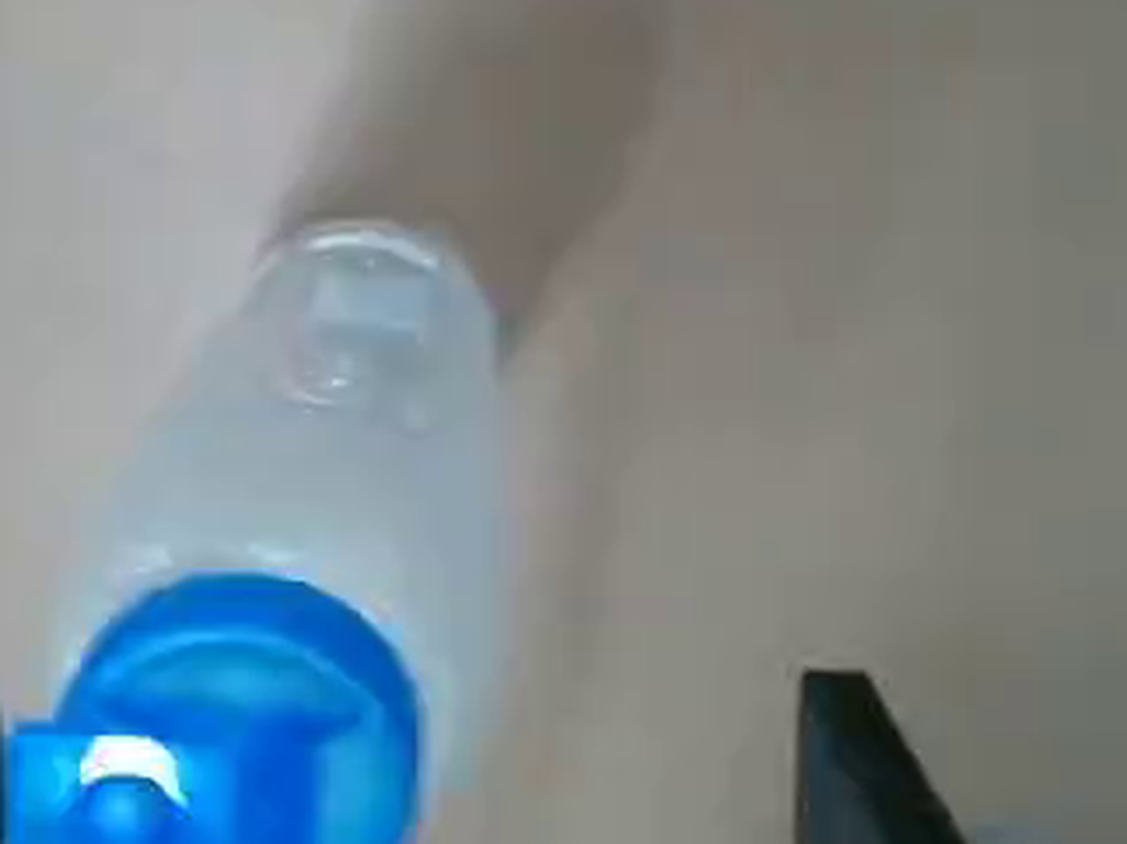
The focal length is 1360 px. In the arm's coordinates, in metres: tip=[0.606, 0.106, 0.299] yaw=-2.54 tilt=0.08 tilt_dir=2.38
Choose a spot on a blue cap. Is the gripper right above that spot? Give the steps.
Blue cap: at (218, 775)
Spot straight below the gripper: (454, 223)
Gap right in the picture ≈ -0.033 m
Gap up in the picture ≈ -0.043 m
Picture right, in the arm's axes = (cos(yaw), sin(yaw)) = (cos(-2.54), sin(-2.54)) = (-0.824, -0.566)
Picture up, in the arm's axes = (-sin(yaw), cos(yaw)) = (0.566, -0.824)
Move = gap right × picture right + gap up × picture up = -0.033 × (-0.824, -0.566) + (-0.043) × (0.566, -0.824) = (0.003, 0.054) m
Target = tip + move = (0.606, 0.106) + (0.003, 0.054) = (0.609, 0.160) m
Length of the move = √(0.003² + 0.054²) = 0.054 m
Lined up (within 0.02 m)? 0.054 ≥ 0.02, so no
